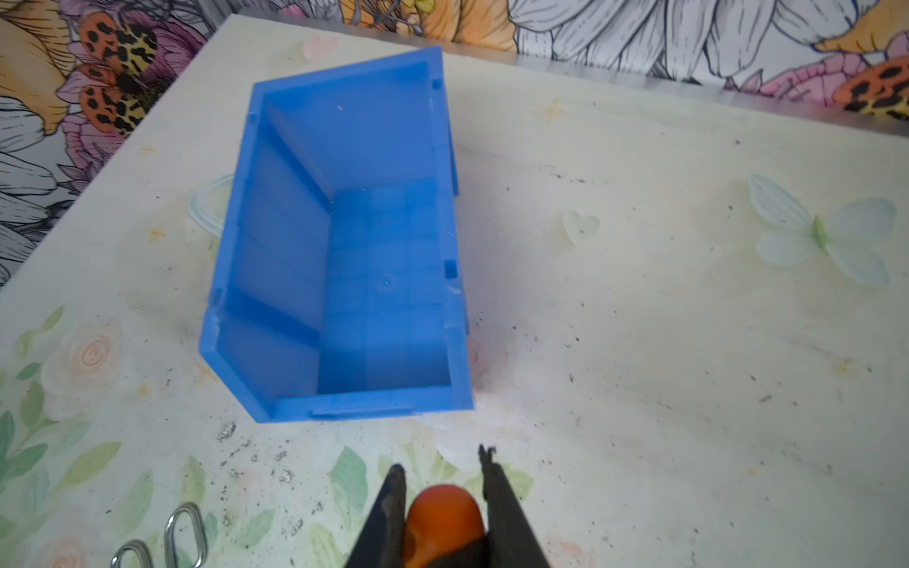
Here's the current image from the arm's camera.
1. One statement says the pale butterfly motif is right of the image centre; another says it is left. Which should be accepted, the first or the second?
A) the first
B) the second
A
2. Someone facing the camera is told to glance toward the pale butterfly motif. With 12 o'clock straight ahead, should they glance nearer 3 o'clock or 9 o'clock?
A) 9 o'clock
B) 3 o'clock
A
